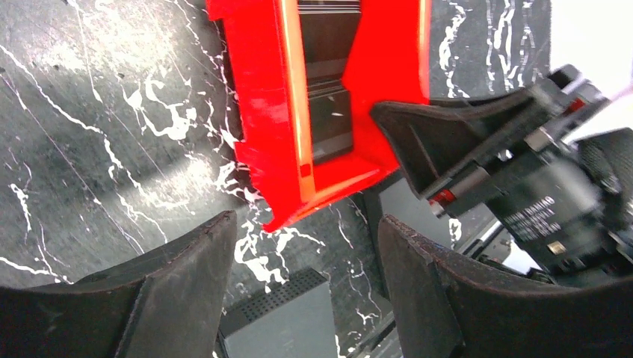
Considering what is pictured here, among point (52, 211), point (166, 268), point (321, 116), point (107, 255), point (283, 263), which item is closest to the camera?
point (166, 268)

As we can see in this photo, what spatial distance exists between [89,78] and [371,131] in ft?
0.629

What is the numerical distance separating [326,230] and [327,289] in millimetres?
54

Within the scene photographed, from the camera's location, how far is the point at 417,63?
0.714 feet

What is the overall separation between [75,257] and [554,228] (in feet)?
0.912

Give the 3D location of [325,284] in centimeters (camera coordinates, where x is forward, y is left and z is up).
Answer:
(28.9, -0.8, -9.5)

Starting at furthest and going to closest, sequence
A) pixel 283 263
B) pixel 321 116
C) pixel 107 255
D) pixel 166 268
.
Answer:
pixel 283 263
pixel 321 116
pixel 107 255
pixel 166 268

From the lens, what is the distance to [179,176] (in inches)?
8.61

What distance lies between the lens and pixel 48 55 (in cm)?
16.6

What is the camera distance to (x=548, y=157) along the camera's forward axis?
0.155m

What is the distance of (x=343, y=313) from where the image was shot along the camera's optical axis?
0.351m

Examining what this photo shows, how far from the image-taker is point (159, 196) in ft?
0.701

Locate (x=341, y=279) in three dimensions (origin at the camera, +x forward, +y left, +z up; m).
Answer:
(0.337, -0.027, -0.105)

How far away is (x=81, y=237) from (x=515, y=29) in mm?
514

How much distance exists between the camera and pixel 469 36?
0.367 m

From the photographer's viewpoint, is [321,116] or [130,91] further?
[321,116]

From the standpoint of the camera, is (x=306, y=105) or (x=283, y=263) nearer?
(x=306, y=105)

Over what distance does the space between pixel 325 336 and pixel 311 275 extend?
6.2 cm

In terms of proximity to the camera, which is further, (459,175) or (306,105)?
(459,175)

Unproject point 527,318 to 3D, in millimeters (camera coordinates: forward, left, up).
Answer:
(49, -32, -21)

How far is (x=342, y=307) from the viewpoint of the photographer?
0.348 m

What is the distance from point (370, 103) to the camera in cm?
25.4

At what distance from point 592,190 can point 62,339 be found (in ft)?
0.724
